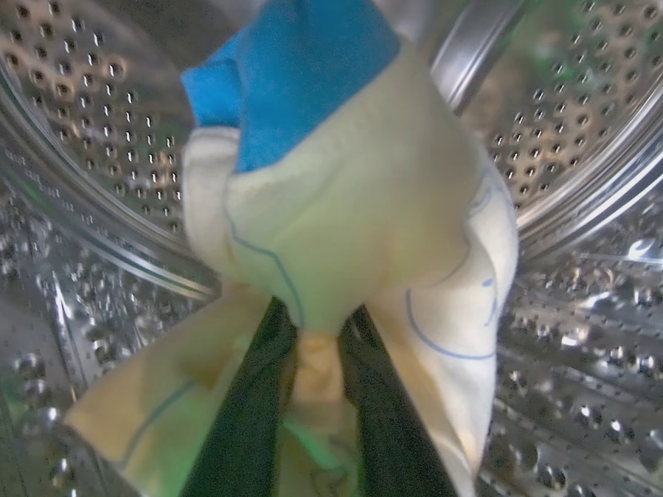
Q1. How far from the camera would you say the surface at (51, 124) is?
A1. 24.9 cm

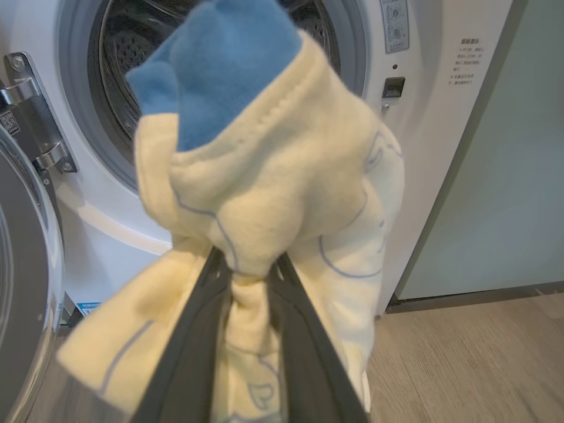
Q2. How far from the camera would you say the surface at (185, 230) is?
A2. 8.6 cm

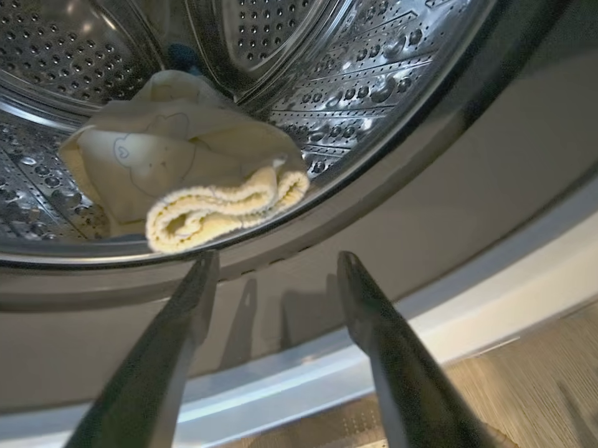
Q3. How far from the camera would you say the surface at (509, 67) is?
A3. 11.5 cm

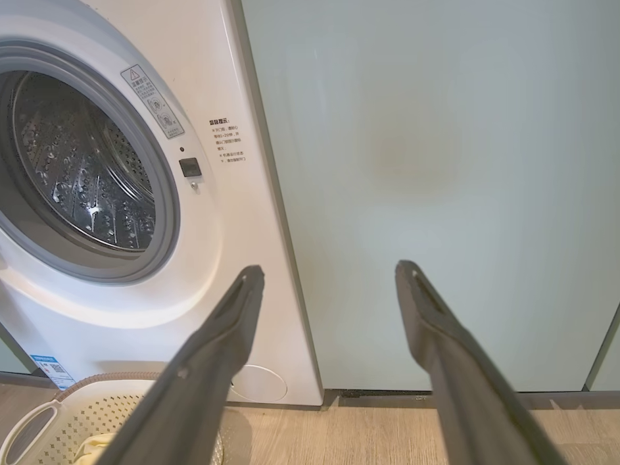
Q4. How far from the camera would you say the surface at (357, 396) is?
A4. 60.9 cm

